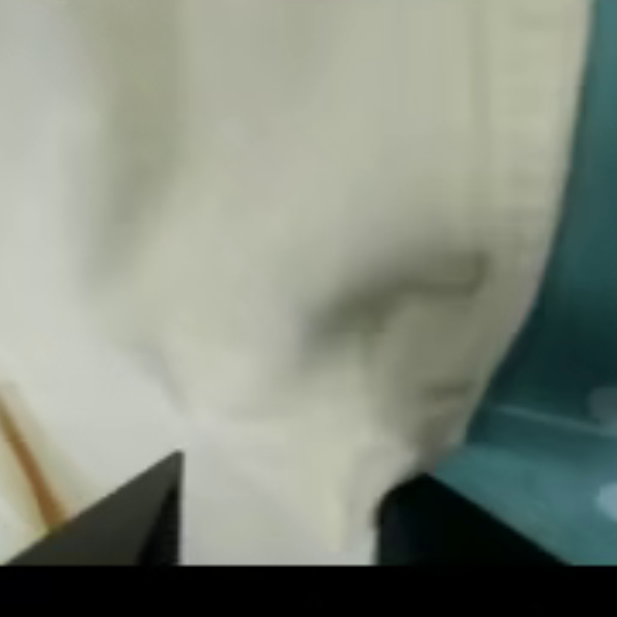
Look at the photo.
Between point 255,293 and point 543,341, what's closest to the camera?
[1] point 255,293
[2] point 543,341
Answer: [2] point 543,341
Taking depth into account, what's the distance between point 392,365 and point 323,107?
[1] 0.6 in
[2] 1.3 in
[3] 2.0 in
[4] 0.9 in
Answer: [3] 2.0 in
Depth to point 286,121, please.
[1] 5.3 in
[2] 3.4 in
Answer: [1] 5.3 in
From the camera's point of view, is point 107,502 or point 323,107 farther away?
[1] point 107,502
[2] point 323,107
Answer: [1] point 107,502
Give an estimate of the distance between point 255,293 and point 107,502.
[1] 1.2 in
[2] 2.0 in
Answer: [2] 2.0 in
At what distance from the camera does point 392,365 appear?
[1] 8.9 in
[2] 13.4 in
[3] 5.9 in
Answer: [3] 5.9 in
